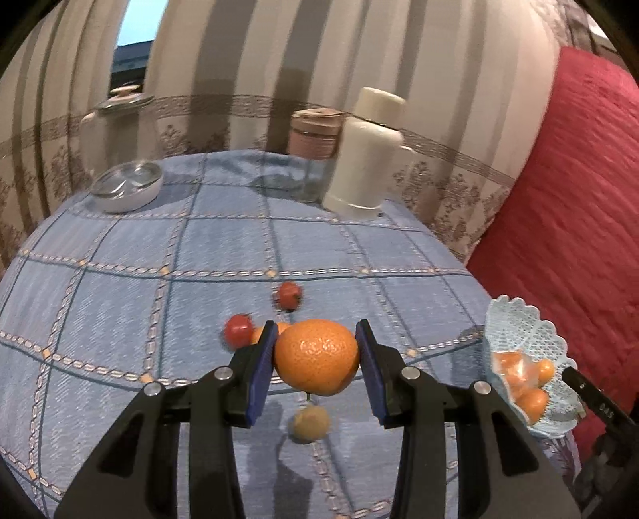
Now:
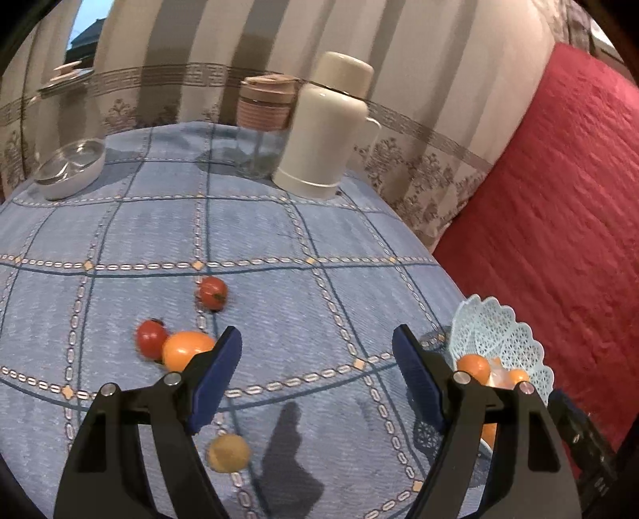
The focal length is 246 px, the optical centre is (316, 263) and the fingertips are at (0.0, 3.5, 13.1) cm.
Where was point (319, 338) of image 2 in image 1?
[379, 332]
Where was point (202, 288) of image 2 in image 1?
[279, 291]
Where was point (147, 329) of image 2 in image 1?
[238, 323]
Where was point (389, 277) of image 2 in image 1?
[431, 285]
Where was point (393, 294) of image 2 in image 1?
[435, 299]
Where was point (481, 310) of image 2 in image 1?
[509, 309]
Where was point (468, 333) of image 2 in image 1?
[499, 330]
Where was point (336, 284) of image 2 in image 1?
[388, 290]
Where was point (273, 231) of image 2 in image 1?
[331, 247]
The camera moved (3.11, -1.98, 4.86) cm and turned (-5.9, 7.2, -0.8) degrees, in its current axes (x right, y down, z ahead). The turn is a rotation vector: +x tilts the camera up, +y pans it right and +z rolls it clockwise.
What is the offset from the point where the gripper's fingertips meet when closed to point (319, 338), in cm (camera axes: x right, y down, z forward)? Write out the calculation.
Match in image 1: (379, 332)
Lens distortion: small
With the camera's turn undone = (379, 332) rotated by (5.9, -7.2, 0.8) degrees = (345, 305)
Parallax in y = 305 − 338 = -33 px
Pixels from centre = 305 − 263 = 42 px
Depth = (focal length × move down − pixels from centre × move ahead) ÷ parallax = (246 × (-1.98) − 42 × 4.86) ÷ (-33) = (-487.08 − 204.12) ÷ (-33) = -691.2 ÷ (-33) = 20.9 cm
Right of the camera ≈ 0.3 cm
Down from the camera ≈ 6.6 cm
Offset = (right, down, depth) − fingertips = (0.3, 6.6, 20.9) − (0.0, 3.5, 13.1) = (0.3, 3.1, 7.8) cm
Between the fingers? no
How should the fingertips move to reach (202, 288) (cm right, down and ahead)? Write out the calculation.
Match in image 1: (279, 291)
Lens distortion: too large to triangulate
Depth ≈ 19.0 cm
Right of the camera ≈ -9.6 cm
Down from the camera ≈ 2.1 cm
Offset = (right, down, depth) − fingertips = (-9.6, 2.1, 19.0) − (0.0, 3.5, 13.1) = (-9.6, -1.4, 5.9) cm
Between the fingers? no
